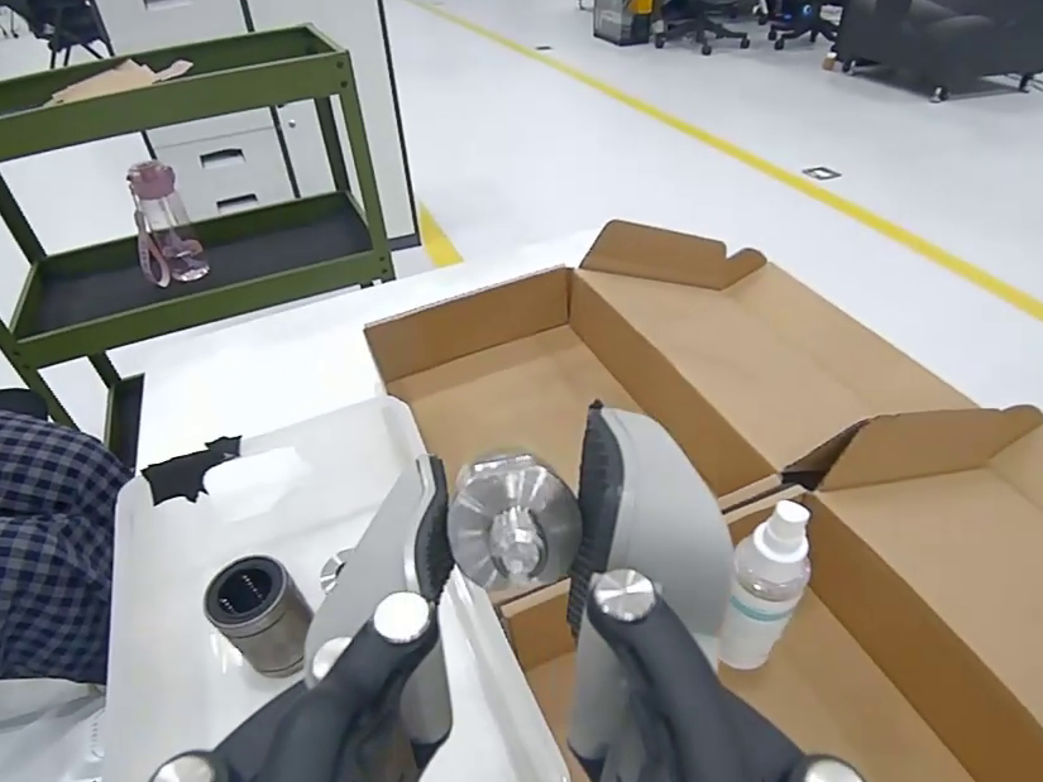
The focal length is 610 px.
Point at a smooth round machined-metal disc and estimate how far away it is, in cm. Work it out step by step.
Pixel: (515, 541)
Edges: (450, 523), (580, 523)
Apparent size = 580 - 450 = 130 px
True size ~ 2.4 cm
Depth = focal length * true size / apparent size = 610 * 2.4 / 130 = 11.3 cm
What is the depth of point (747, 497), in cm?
38.3
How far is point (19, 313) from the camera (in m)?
1.013
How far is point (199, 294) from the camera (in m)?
1.018
